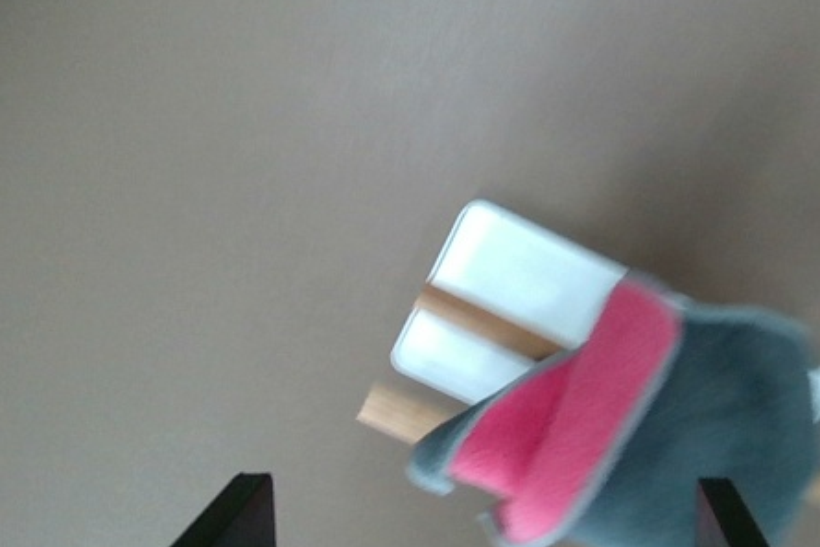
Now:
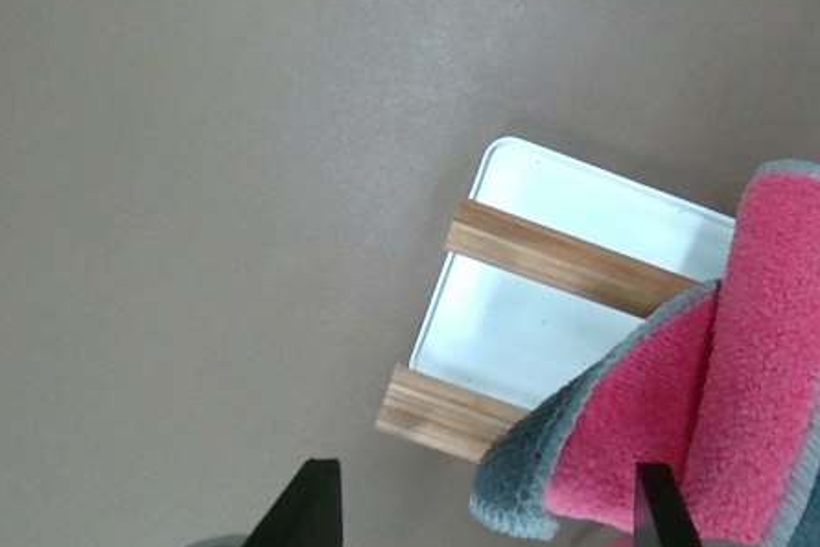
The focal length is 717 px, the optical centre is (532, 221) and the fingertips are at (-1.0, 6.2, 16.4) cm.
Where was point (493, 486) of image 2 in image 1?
[420, 460]
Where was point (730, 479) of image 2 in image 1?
[552, 474]
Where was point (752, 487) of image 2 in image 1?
[563, 479]
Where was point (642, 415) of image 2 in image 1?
[513, 428]
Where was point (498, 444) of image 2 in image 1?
[425, 438]
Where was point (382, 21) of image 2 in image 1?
[396, 109]
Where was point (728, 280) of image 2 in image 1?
[578, 356]
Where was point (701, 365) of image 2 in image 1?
[553, 403]
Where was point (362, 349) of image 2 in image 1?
[358, 354]
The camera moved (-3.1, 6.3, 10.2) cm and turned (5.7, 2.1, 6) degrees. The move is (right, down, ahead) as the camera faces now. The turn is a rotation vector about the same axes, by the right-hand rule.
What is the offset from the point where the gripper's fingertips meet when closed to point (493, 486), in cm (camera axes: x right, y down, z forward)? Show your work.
Match in image 1: (420, 460)
Lens distortion: small
Corrected for the turn = (420, 460) rotated by (-5.7, -2.1, -6) degrees = (419, 556)
Parallax in x = 419 - 493 = -74 px
Pixels from centre = 419 - 532 = -113 px
Depth = (focal length * move right - pixels from centre * move ahead) / parallax = (717 * (-3.1) - (-113) * 10.2) / (-74) = (-2222.7 - (-1152.6)) / (-74) = -1070.1 / (-74) = 14.5 cm
Right of the camera = (x - centre x) * depth / focal length = (493 - 532) * 14.5 / 717 = -0.8 cm
Down from the camera = (y - centre y) * depth / focal length = (486 - 221) * 14.5 / 717 = 5.4 cm
From the fingertips = (right, down, depth) - fingertips = (-0.8, 5.4, 14.5) - (-1.0, 6.2, 16.4) = (0.2, -0.8, -1.9) cm
Between the fingers? maybe
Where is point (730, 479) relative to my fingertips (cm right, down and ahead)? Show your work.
Match in image 1: (552, 474)
Lens distortion: small
Corrected for the turn = (552, 474) rotated by (-5.7, -2.1, -6) degrees = (557, 555)
Parallax in x = 557 - 730 = -173 px
Pixels from centre = 557 - 532 = 25 px
Depth = (focal length * move right - pixels from centre * move ahead) / parallax = (717 * (-3.1) - 25 * 10.2) / (-173) = (-2222.7 - 255) / (-173) = -2477.7 / (-173) = 14.3 cm
Right of the camera = (x - centre x) * depth / focal length = (730 - 532) * 14.3 / 717 = 3.9 cm
Down from the camera = (y - centre y) * depth / focal length = (479 - 221) * 14.3 / 717 = 5.1 cm
From the fingertips = (right, down, depth) - fingertips = (3.9, 5.1, 14.3) - (-1.0, 6.2, 16.4) = (4.9, -1.1, -2.1) cm
Between the fingers? no
